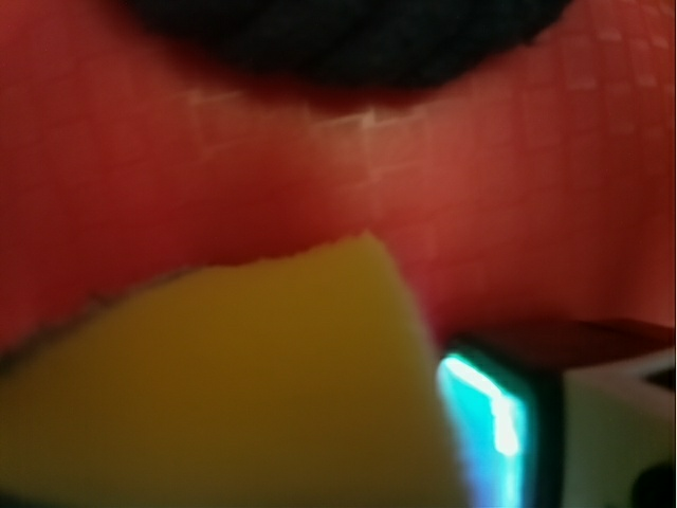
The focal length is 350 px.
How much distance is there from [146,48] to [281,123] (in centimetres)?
2.6

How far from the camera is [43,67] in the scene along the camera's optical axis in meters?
0.054

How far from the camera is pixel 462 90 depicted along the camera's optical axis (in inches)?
2.40

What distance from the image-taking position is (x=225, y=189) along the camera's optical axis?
0.198 feet

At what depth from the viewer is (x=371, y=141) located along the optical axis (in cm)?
6.1

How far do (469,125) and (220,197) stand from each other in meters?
0.047

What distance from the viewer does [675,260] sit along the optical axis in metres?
0.071

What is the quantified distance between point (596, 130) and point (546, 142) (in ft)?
0.041

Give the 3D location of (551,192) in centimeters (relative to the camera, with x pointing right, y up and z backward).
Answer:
(4.5, 1.3, -6.6)

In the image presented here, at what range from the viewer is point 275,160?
0.060 meters

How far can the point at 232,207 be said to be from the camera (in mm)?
61

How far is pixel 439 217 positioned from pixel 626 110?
0.049 m

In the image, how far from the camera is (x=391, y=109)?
2.36 inches

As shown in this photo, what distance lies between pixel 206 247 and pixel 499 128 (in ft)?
0.188

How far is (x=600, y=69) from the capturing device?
0.209 ft

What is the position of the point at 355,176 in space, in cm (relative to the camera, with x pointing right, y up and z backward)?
(0.6, 1.5, -6.2)

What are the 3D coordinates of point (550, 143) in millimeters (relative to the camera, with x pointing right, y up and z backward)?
(44, 22, -65)

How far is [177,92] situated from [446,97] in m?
0.047
